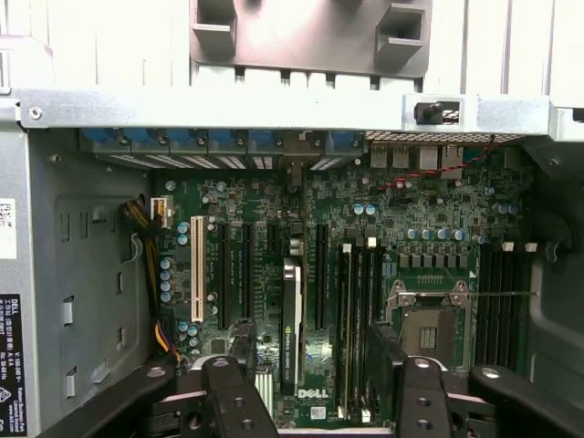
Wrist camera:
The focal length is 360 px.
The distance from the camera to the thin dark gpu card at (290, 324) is 23 centimeters.
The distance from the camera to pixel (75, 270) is 19 centimeters.
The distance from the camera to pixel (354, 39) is 31 centimeters.
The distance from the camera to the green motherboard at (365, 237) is 29 centimeters.
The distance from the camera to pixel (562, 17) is 32 centimeters.
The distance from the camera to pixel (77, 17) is 30 centimeters.
